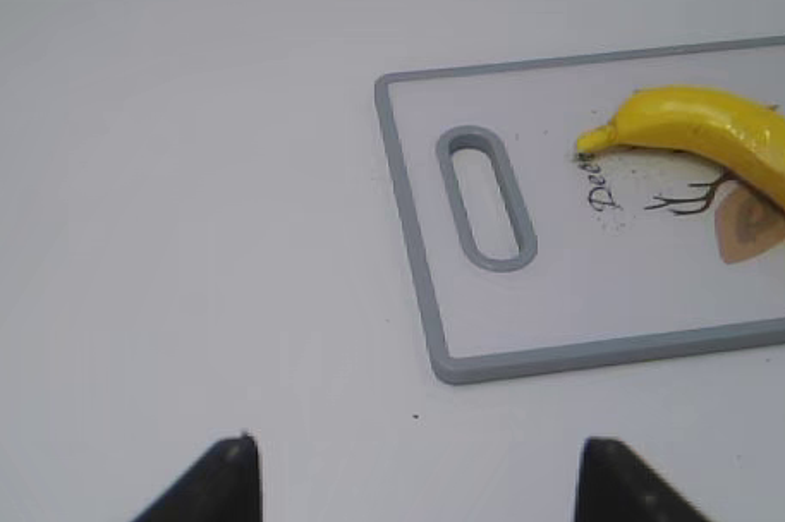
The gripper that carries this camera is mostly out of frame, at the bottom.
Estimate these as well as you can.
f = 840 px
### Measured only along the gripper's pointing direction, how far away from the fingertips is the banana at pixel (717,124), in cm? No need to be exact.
Around 36 cm.

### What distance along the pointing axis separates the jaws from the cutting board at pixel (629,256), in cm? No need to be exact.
Around 31 cm.

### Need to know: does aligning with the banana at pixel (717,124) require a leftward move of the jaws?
No.

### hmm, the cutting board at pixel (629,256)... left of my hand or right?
Right.

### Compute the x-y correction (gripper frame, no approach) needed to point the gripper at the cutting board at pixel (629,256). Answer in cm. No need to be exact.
Right 11 cm and down 7 cm.

